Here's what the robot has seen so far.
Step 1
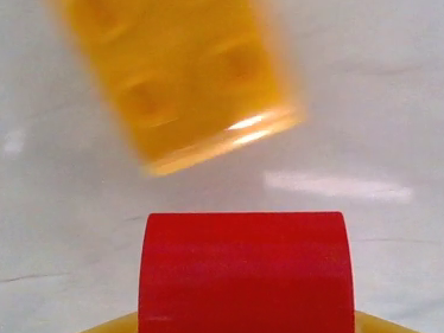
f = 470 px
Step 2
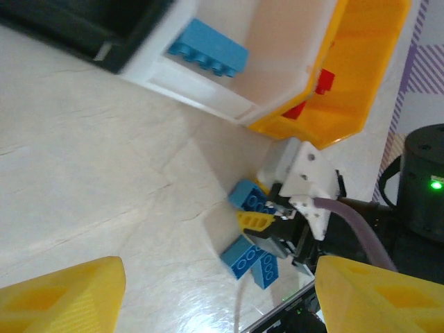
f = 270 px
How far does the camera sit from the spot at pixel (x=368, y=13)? It's 284 mm away.
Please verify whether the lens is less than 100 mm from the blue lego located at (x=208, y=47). No
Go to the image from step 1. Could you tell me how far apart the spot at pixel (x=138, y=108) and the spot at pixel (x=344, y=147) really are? Best guess: 54 mm.
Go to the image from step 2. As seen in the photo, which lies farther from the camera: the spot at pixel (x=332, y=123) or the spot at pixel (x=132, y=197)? The spot at pixel (x=332, y=123) is farther.
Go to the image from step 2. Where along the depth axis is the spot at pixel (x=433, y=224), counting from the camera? 172 mm, roughly.
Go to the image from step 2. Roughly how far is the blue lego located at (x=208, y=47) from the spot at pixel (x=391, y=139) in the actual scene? Roughly 559 mm in a straight line.
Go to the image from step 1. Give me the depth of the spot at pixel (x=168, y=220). It's about 76 mm away.
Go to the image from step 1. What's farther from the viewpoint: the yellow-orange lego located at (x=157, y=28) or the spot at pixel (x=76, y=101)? The spot at pixel (x=76, y=101) is farther.
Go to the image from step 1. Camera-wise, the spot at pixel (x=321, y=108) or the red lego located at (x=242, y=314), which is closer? the red lego located at (x=242, y=314)
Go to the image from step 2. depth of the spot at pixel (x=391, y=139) The depth is 599 mm.
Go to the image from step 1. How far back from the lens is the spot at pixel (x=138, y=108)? Depth: 79 mm.
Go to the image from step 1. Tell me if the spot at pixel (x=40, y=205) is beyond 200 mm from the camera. No
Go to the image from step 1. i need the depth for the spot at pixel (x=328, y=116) It's roughly 107 mm from the lens.
